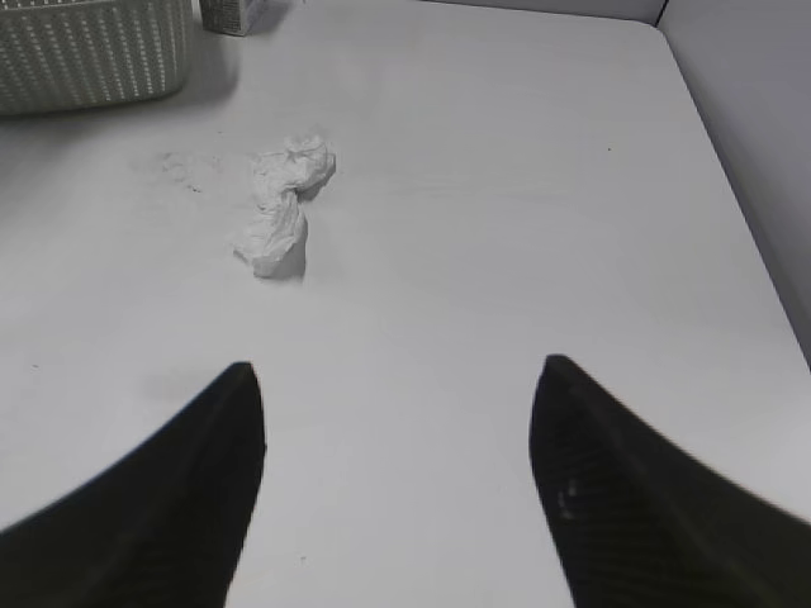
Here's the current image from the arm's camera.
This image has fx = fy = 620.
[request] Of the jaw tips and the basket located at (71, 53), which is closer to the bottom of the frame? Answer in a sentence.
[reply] The jaw tips are nearer the bottom of the frame than the basket located at (71, 53).
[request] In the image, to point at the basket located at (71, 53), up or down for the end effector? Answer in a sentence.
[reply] To point right at the basket located at (71, 53), the image-frame shift for the gripper is up.
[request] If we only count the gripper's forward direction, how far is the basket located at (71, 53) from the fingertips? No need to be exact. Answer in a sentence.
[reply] Along where the gripper points, the separation between its tips and the basket located at (71, 53) is 377 mm.
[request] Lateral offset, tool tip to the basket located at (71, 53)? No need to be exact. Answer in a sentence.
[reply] The off-center distance of the basket located at (71, 53) from the gripper centerline is 227 mm left.
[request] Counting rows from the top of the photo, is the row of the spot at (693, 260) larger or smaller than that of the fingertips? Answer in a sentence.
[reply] The row number is smaller for the spot at (693, 260).
